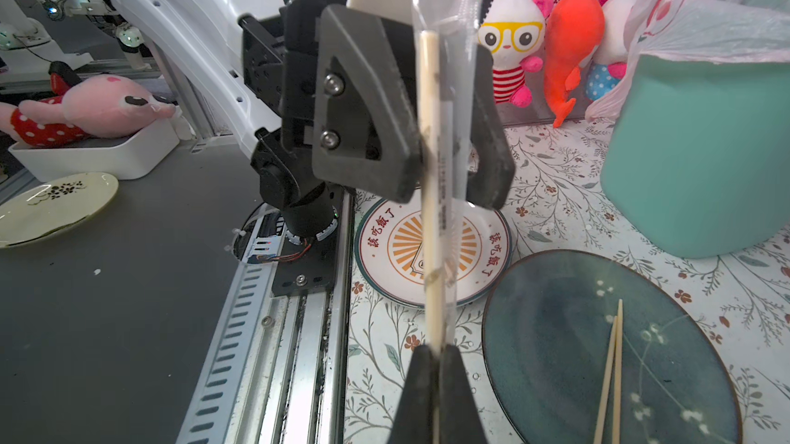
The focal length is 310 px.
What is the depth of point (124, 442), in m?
0.262
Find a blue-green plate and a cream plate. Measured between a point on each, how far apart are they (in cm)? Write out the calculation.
Blue-green plate: pixel (552, 301), depth ≈ 34.2 cm
Cream plate: pixel (75, 201), depth ≈ 47.6 cm
Gap in the image plane ≈ 69.2 cm
Depth gap = 47.6 - 34.2 = 13.4 cm
Straight-line distance = √(gap in the image plane² + depth gap²) = √(69.2² + 13.4²) = 70.5 cm
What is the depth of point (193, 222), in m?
0.452
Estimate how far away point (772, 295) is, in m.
0.358
